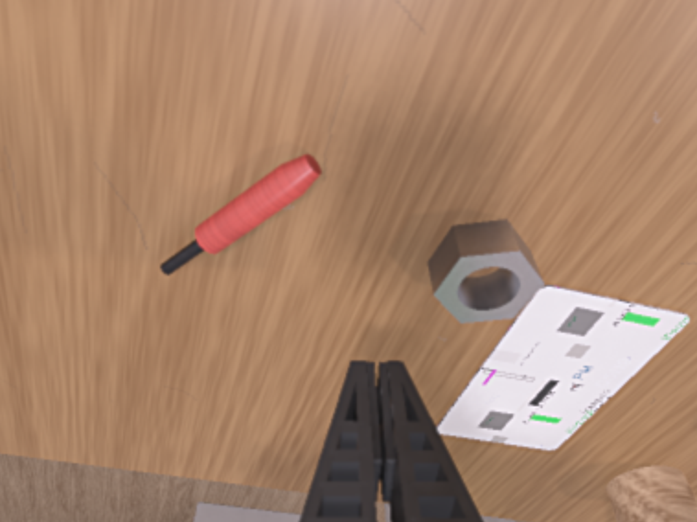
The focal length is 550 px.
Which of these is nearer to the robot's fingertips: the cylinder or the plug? the plug
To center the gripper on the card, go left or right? right
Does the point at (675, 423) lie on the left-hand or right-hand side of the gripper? right
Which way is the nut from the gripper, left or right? right
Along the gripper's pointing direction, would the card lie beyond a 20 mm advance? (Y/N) Y
